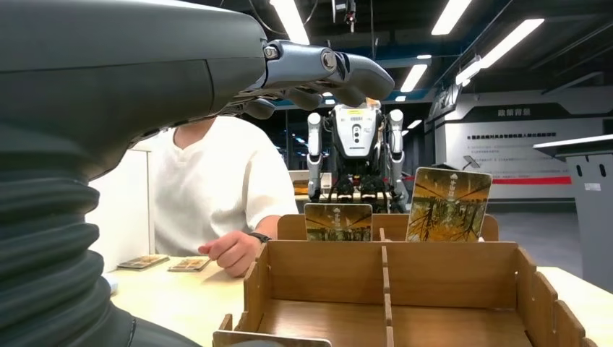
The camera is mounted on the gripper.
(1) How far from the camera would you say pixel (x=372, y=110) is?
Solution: around 6.4 ft
